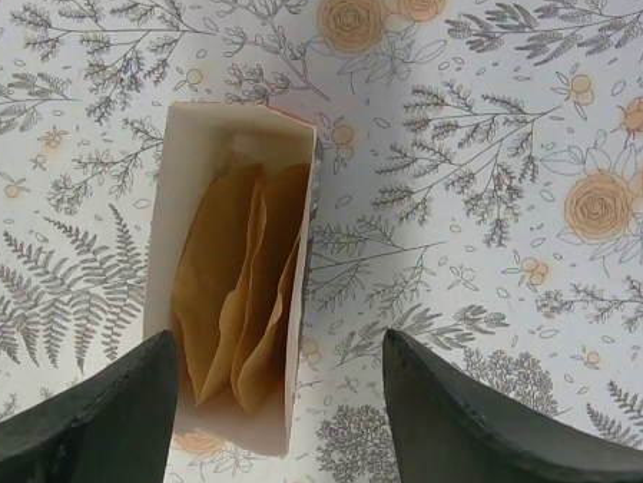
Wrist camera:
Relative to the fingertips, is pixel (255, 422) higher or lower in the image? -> In the image, pixel (255, 422) appears lower than the fingertips.
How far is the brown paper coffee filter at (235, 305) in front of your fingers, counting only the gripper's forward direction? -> Estimated 6.7 cm.
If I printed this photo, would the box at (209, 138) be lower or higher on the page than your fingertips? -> In the photo, the box at (209, 138) appears higher than the fingertips.
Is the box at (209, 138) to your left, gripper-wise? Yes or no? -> yes
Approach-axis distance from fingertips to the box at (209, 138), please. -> 14.7 cm ahead.
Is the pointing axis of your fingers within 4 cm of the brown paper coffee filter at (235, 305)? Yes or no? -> no
